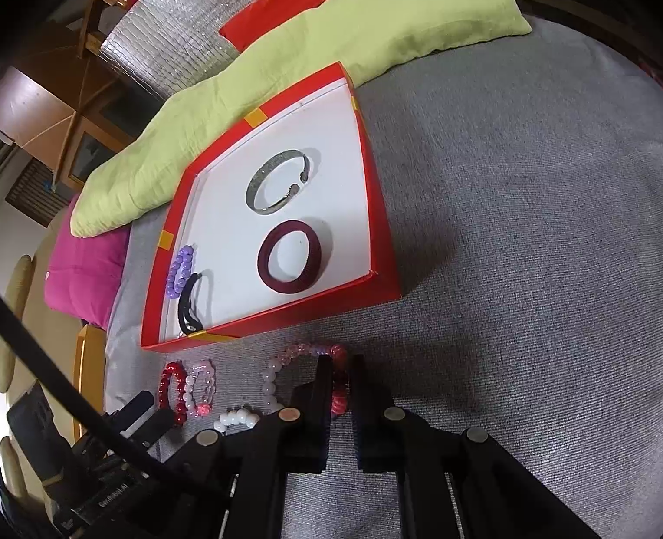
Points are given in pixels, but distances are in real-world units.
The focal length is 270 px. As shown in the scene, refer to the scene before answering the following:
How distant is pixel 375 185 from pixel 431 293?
0.06 metres

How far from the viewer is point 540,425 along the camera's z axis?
0.221 ft

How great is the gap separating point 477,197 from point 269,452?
0.480ft

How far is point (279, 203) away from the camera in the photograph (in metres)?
0.19

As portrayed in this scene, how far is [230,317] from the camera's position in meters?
0.18

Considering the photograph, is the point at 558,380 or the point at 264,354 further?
the point at 264,354

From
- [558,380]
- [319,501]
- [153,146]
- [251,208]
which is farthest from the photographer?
[153,146]

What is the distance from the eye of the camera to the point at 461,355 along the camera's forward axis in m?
0.10

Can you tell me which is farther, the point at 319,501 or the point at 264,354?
the point at 264,354

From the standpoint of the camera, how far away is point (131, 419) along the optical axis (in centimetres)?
18.0

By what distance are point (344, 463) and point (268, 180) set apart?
0.22 metres

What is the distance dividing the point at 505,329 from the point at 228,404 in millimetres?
171

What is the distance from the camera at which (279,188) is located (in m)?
0.21

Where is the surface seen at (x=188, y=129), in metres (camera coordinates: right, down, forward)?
(-0.201, -0.202, 0.302)

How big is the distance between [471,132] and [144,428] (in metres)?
0.32

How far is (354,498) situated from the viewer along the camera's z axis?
91 mm

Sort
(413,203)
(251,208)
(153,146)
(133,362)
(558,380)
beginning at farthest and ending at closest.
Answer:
(153,146)
(133,362)
(251,208)
(413,203)
(558,380)

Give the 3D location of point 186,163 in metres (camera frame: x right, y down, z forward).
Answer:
(-0.210, -0.158, 0.327)

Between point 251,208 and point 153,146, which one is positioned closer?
point 251,208

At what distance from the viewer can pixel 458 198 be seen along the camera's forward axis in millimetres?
130

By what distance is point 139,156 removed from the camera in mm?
369

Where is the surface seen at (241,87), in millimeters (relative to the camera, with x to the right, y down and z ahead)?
(-117, -241, 275)
